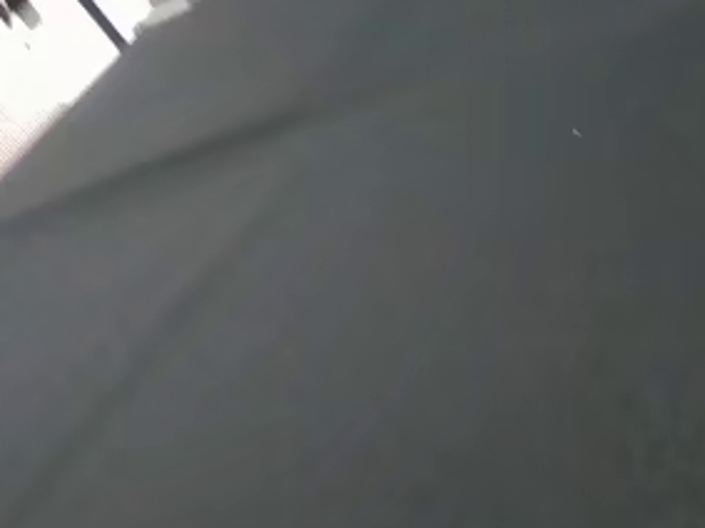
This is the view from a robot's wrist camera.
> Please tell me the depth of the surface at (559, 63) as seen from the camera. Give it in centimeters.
43.4 centimeters.
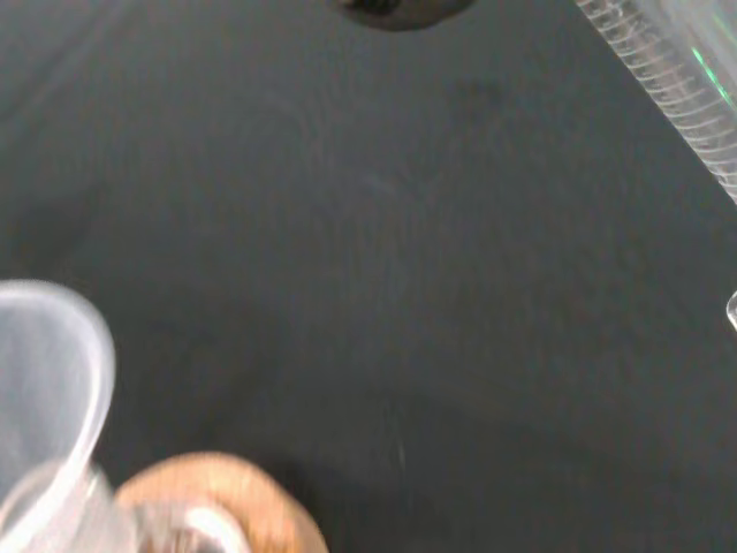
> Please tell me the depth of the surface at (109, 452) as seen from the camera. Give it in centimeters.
27.1 centimeters.
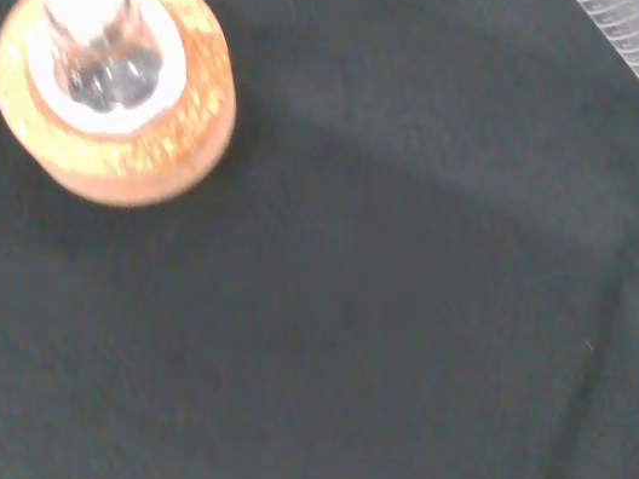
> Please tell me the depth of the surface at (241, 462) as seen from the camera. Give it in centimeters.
25.7 centimeters.
